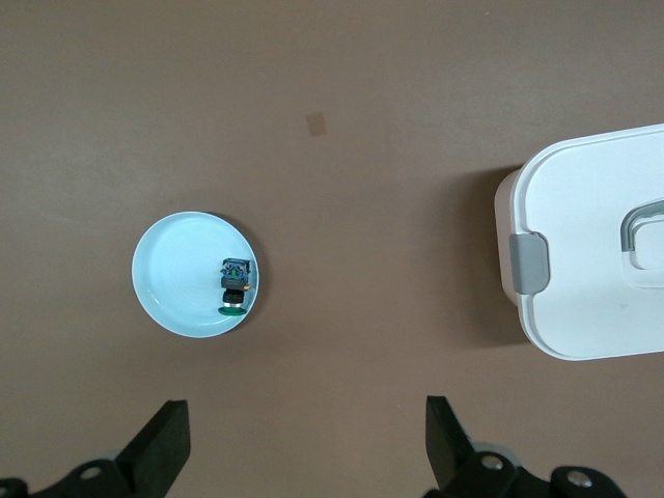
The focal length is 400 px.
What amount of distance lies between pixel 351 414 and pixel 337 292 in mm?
195

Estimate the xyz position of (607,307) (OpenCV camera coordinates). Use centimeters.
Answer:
(28.8, 5.7, 42.1)

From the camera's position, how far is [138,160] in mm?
569

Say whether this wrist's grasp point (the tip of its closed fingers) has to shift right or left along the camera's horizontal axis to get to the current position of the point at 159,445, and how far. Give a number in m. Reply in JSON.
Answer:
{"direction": "left", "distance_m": 0.045}

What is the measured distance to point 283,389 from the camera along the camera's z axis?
616mm

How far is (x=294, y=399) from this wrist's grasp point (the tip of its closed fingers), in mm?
485

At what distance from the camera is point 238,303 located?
569mm

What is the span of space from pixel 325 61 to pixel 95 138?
13.41 inches

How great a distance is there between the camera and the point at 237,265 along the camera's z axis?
22.18 inches

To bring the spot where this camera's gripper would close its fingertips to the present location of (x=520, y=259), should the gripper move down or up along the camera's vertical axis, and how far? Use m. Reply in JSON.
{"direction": "up", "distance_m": 0.056}

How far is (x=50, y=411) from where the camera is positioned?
2.086 ft

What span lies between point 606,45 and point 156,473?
0.667 meters

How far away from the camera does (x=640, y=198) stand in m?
0.404

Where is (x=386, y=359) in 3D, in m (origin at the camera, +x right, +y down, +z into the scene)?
(0.077, 0.159, 0.602)

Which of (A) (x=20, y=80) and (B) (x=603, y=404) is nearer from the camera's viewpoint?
(A) (x=20, y=80)

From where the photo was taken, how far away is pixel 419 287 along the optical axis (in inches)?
22.96

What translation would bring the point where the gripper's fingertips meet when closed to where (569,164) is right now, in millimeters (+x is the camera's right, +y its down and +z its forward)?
(244, -151, 234)

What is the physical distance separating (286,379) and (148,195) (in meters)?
0.339

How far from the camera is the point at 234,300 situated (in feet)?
1.864

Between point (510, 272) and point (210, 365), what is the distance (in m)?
0.449

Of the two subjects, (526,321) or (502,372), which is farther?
(502,372)

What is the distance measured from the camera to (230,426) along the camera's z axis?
62.9 cm

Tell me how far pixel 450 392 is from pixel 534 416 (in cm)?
13.4

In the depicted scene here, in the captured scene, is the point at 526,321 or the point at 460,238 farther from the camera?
the point at 460,238

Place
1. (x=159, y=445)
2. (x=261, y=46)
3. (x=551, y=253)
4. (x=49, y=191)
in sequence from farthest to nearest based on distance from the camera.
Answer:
(x=49, y=191)
(x=261, y=46)
(x=551, y=253)
(x=159, y=445)

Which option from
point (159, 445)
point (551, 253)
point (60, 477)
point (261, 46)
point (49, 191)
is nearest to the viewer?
point (159, 445)

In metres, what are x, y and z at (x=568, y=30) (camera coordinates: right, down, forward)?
(0.305, -0.292, 0.522)
